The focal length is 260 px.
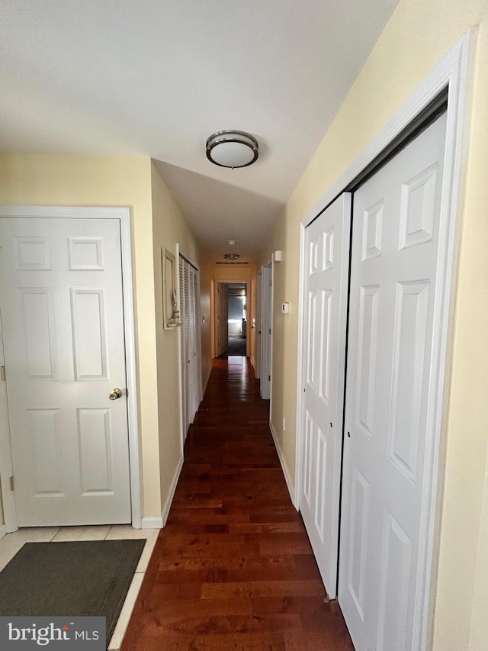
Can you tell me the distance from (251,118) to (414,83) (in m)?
0.74

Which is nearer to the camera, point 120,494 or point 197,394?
point 120,494

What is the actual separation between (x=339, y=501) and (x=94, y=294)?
69.7 inches

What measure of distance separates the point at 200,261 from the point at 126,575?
3799mm

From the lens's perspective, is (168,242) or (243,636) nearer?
(243,636)

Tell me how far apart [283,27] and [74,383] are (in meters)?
1.96

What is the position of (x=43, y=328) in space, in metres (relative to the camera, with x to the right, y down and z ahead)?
(-1.24, 0.02, 1.64)

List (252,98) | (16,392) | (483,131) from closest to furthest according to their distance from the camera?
(483,131) < (252,98) < (16,392)

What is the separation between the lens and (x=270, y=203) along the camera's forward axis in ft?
7.45

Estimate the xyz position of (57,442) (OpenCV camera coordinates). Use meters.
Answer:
(-1.21, 0.75, 1.71)

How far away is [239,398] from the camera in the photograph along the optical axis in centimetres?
417

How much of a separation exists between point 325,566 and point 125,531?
49.4 inches

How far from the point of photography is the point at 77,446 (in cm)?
172

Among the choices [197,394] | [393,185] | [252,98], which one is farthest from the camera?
[197,394]

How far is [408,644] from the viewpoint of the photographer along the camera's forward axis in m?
0.78

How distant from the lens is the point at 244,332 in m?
10.8

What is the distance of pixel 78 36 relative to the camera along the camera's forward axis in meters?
0.85

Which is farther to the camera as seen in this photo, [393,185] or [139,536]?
[139,536]

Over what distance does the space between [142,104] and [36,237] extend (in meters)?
1.02

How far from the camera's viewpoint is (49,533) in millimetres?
1709

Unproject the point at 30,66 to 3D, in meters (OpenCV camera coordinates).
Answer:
(-0.77, -0.94, 0.96)

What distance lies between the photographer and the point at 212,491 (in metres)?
2.11

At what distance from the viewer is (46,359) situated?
1.66 meters
